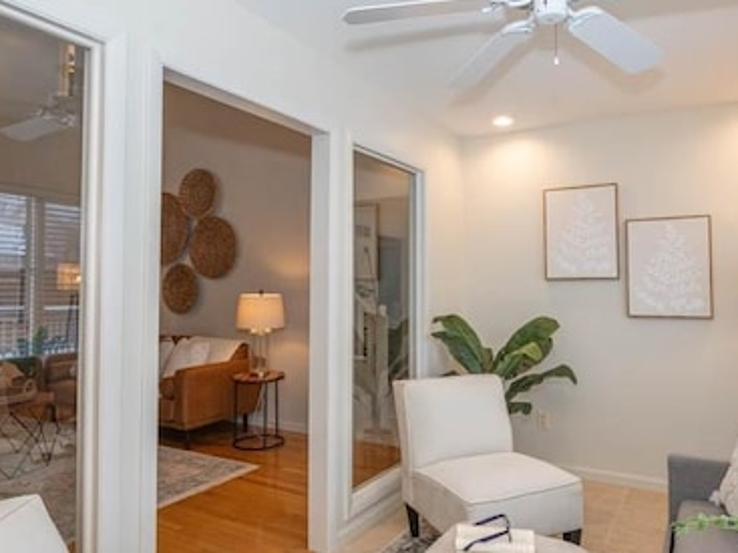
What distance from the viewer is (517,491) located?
8.39 feet

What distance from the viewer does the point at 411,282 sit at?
3.95 meters

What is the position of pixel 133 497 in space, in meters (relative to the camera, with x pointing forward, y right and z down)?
(1.88, -0.83, 0.78)

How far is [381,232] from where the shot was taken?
3.73 meters

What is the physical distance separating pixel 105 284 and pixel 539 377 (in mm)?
2980

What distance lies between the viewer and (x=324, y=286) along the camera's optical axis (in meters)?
2.98

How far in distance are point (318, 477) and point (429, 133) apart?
8.20ft

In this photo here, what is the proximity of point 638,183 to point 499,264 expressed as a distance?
1083 mm

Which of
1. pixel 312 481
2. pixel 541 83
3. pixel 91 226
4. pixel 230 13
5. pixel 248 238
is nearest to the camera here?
pixel 91 226

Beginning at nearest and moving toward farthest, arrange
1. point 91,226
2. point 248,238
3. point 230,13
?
point 91,226 → point 230,13 → point 248,238

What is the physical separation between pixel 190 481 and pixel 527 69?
3428 millimetres

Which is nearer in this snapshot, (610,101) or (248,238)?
(610,101)

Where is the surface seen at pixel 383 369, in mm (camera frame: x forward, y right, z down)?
(3727, 90, 634)

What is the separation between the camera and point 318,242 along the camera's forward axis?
119 inches

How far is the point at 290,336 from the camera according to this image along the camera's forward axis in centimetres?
558

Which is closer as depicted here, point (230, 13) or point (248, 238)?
point (230, 13)

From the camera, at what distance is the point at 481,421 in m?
3.16

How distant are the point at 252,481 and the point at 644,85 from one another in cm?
362

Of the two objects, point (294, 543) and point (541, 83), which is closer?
point (294, 543)

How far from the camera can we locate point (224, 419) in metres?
5.12

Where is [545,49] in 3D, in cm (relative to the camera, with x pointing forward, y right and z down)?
(299, 88, -113)

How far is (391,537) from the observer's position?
3.03 meters

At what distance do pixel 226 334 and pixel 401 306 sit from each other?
8.84 ft
